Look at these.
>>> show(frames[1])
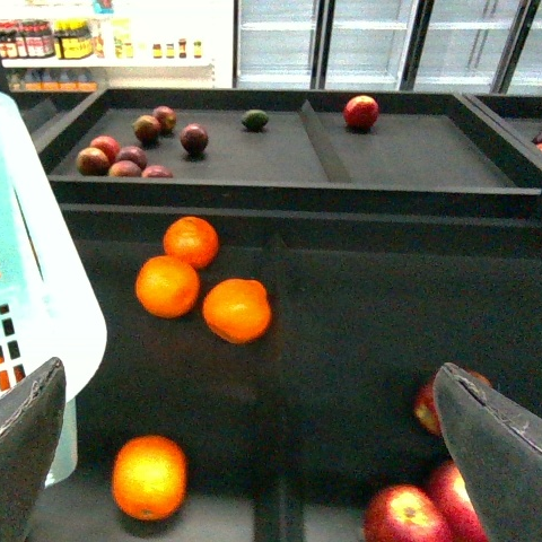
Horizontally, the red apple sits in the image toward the right.
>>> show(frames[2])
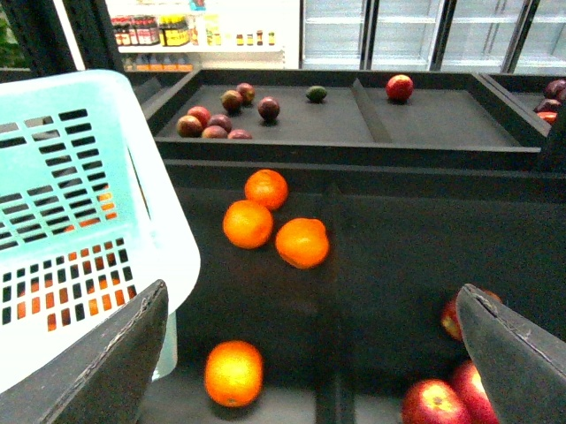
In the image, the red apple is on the right.
